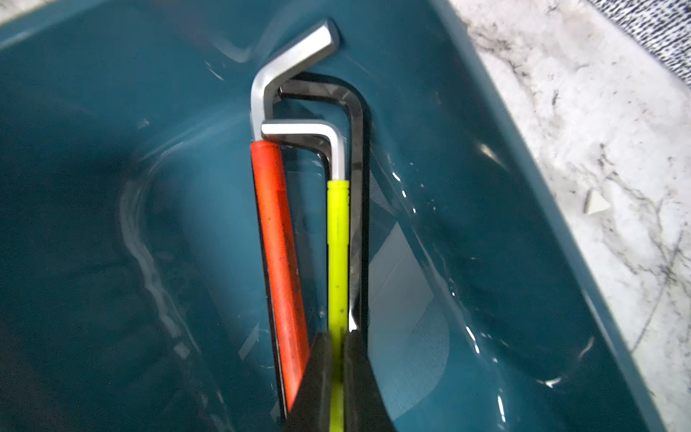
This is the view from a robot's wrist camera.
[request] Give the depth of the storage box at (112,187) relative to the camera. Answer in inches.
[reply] 4.3 in
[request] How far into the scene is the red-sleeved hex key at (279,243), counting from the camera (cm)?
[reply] 10.7 cm
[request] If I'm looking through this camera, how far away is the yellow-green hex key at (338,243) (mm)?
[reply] 97 mm
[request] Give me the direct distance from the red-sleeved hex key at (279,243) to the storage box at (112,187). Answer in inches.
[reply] 3.1 in
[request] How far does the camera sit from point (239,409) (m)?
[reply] 0.120 m
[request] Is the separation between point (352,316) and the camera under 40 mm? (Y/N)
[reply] N
